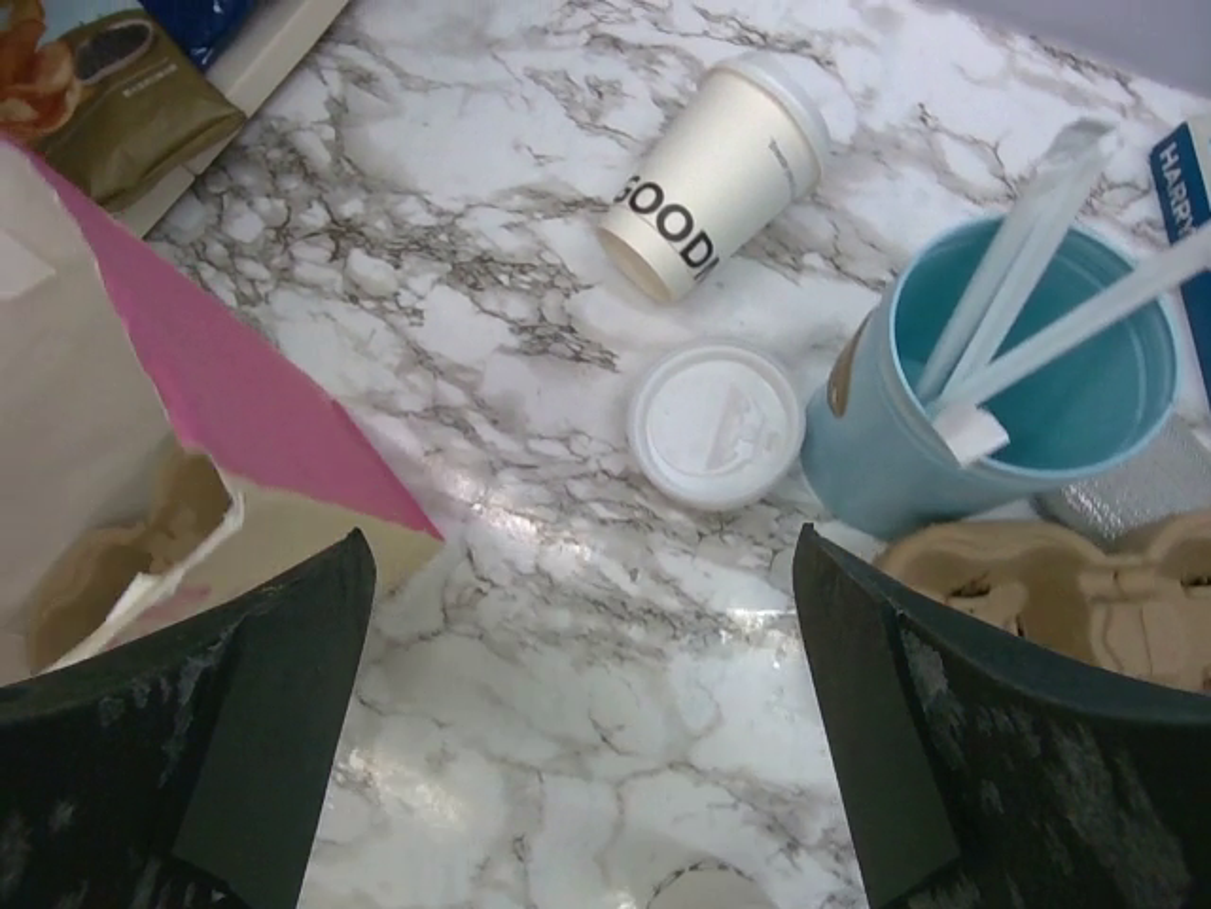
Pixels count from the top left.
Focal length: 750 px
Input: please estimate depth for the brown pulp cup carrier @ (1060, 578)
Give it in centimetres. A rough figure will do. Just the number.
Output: 33
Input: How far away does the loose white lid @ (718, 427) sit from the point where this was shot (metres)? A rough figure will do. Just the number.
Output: 0.40
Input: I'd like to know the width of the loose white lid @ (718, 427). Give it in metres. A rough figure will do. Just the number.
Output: 0.09
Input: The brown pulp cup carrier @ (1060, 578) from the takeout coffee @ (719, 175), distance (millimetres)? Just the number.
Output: 254
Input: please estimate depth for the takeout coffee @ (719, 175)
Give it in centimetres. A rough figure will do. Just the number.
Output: 38
